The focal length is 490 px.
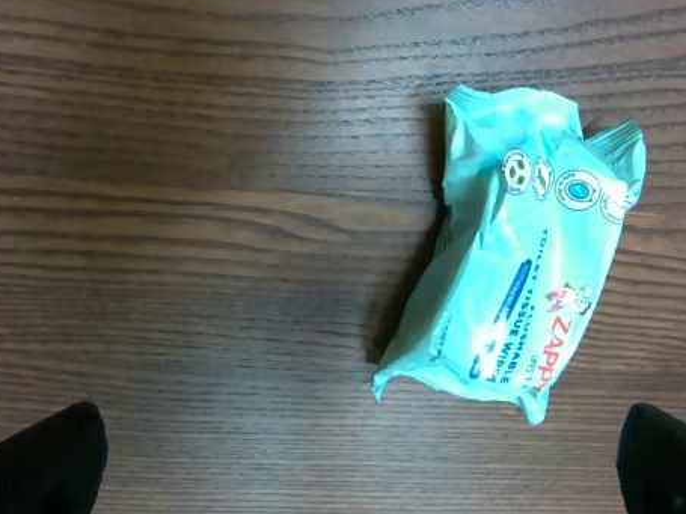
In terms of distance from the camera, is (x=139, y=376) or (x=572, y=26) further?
(x=139, y=376)

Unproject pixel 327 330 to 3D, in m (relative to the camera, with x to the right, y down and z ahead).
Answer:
(-0.006, 0.031, 0.203)

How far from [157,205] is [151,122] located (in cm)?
3.0

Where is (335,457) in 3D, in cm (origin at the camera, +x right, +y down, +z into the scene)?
(-0.3, 9.1, 22.2)

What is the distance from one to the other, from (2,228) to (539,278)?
0.195 m

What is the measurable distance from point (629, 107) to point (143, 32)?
18.0 cm

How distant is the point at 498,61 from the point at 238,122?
0.318 ft

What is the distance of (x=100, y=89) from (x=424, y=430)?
0.190 m

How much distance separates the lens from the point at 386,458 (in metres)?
0.225

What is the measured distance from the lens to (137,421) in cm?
20.9

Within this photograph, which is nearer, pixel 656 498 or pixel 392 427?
pixel 656 498

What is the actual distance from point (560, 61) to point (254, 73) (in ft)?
0.367

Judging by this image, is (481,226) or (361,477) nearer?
(481,226)

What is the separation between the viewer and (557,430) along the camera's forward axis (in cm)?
22.7

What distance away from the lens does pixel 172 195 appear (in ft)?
0.600

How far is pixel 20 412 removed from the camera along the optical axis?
0.204 m

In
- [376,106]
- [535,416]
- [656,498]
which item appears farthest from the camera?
[535,416]

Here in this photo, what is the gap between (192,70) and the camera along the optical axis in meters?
0.171

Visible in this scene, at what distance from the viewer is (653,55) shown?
0.180 meters

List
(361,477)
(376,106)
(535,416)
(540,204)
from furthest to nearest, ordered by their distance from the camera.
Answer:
1. (361,477)
2. (535,416)
3. (376,106)
4. (540,204)

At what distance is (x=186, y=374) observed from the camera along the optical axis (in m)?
0.204

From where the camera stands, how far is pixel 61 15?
0.535ft

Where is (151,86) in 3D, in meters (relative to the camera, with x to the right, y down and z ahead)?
(-0.067, -0.059, 0.171)
